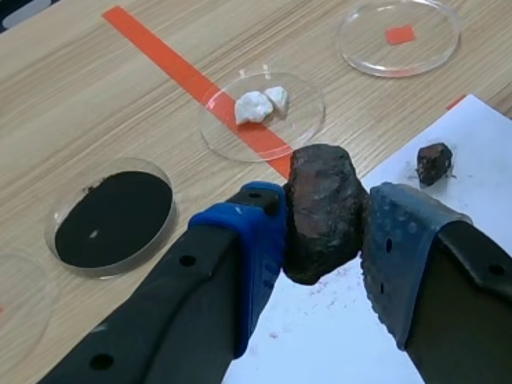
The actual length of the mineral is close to 3.4 cm.
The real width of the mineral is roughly 1.9 cm.
